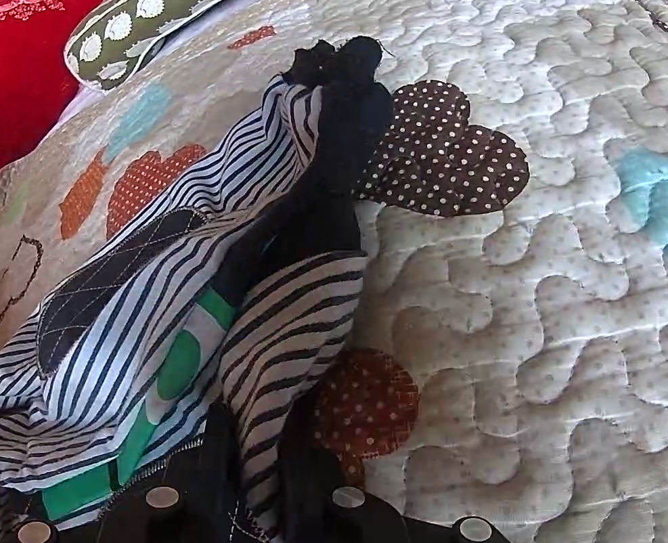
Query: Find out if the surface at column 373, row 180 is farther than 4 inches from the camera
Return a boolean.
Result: true
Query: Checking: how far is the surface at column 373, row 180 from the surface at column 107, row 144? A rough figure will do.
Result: 11 inches
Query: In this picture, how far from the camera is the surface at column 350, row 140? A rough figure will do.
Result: 5 inches
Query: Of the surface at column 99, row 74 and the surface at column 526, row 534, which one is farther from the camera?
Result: the surface at column 99, row 74
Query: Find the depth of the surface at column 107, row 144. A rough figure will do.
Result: 13 inches
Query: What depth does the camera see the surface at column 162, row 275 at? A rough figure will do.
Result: 5 inches
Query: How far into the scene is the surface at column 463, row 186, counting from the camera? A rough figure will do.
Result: 5 inches
